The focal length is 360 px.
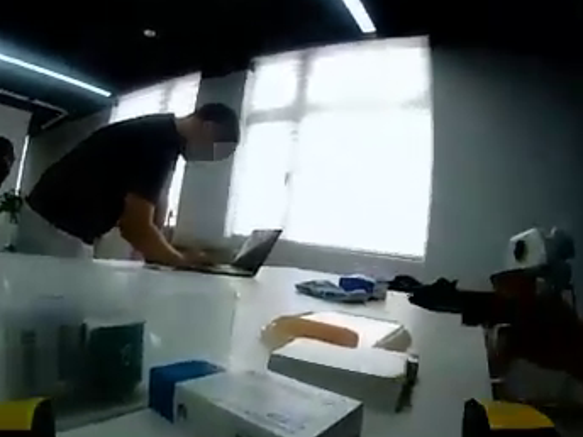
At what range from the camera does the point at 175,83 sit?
409.6 centimetres

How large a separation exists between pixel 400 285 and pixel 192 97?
329.9 cm

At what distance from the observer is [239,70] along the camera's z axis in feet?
11.695

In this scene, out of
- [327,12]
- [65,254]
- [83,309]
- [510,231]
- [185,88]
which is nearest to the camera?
[83,309]

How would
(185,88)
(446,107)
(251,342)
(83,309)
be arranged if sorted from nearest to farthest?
(83,309), (251,342), (446,107), (185,88)

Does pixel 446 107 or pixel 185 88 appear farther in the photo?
pixel 185 88

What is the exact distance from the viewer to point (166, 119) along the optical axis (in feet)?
4.001

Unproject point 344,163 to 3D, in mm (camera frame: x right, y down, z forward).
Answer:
(435, -447, 2872)

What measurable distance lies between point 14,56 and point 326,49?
11.908ft

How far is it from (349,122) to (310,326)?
8.725 ft

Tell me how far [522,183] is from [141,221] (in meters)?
2.337

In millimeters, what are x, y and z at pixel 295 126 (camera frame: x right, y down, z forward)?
(44, -832, 3161)

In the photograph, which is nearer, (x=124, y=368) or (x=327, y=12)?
(x=124, y=368)

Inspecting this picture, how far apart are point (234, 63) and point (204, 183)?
137.5 cm

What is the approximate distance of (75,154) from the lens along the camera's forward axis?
107.9 cm

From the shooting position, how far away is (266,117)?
10.997 ft

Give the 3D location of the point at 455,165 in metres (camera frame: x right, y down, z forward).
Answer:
(1.190, -0.395, 2.394)

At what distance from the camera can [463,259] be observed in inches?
89.72

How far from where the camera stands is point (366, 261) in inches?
104.79

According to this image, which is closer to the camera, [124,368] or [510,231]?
[124,368]

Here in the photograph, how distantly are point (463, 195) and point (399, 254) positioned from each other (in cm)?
64.5

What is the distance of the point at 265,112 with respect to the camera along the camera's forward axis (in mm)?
3368

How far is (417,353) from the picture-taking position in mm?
459
